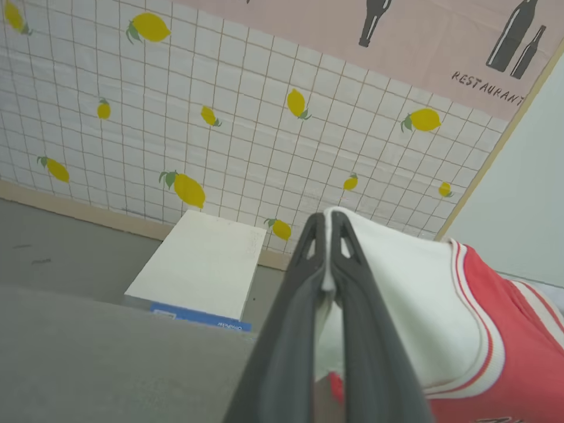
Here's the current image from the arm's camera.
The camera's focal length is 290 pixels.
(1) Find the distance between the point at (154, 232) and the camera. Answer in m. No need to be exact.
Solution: Roughly 0.88 m from the viewpoint.
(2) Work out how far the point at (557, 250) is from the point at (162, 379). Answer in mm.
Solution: That's roughly 1351 mm.
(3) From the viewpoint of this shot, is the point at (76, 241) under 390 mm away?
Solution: no
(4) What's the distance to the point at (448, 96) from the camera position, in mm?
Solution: Somewhere near 565 mm.
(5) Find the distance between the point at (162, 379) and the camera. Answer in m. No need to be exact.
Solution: Depth: 0.27 m.
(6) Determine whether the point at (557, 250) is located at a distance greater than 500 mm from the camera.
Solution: yes
